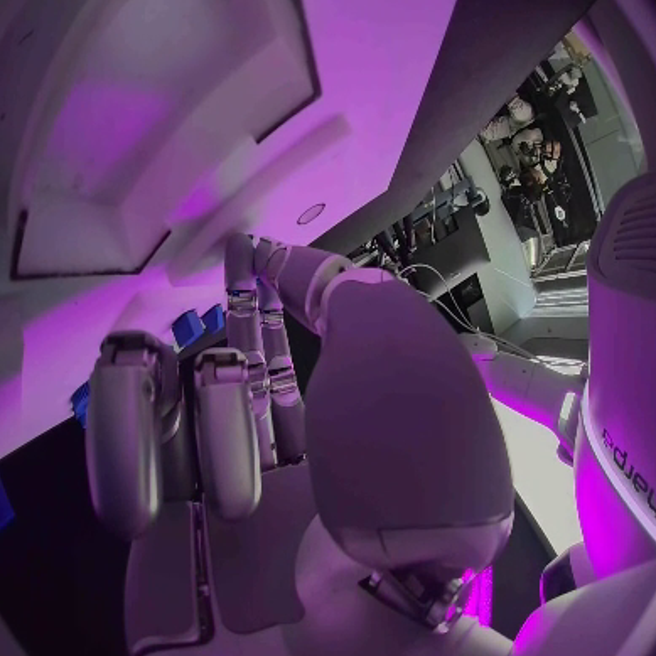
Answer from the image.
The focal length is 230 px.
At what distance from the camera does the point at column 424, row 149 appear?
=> Close to 0.188 m.
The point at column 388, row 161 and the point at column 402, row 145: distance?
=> Somewhere around 0.016 m.
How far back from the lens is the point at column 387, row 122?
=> Estimated at 0.102 m.
